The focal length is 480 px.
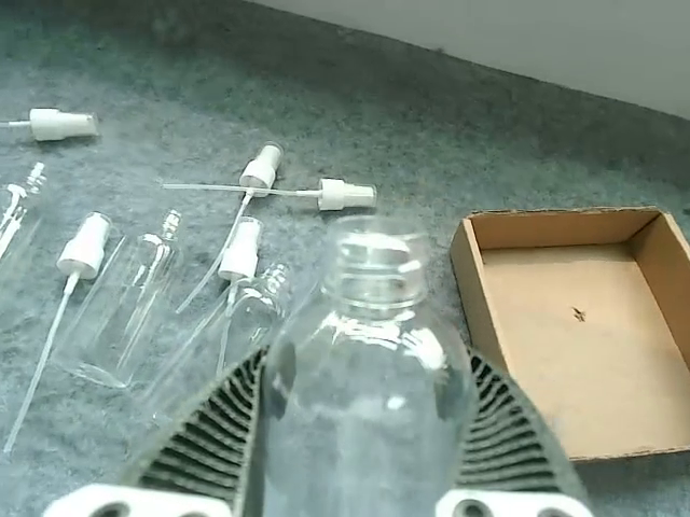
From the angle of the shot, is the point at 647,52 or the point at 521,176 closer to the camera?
the point at 521,176

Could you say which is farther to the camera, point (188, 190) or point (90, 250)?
point (188, 190)

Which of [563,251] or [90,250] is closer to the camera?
[90,250]

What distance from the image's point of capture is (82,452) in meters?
0.255

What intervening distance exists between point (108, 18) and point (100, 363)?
1.008 feet

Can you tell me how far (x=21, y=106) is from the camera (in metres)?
0.364

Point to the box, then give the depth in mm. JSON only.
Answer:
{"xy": [647, 248], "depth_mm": 346}

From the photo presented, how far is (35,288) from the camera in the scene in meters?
0.296

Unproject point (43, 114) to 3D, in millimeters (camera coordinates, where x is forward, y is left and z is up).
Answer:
(346, 223, 103)

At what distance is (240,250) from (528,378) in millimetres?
195

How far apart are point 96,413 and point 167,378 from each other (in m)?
0.039

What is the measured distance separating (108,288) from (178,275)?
0.041 meters

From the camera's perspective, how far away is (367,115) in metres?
0.396

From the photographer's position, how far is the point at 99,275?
0.305 m

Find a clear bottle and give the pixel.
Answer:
(367,335)

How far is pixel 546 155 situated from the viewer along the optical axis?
39.7cm

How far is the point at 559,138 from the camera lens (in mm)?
407

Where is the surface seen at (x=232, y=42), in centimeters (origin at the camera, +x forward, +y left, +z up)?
(42.0, 10.8, 18.7)

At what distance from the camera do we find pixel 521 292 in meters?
0.330
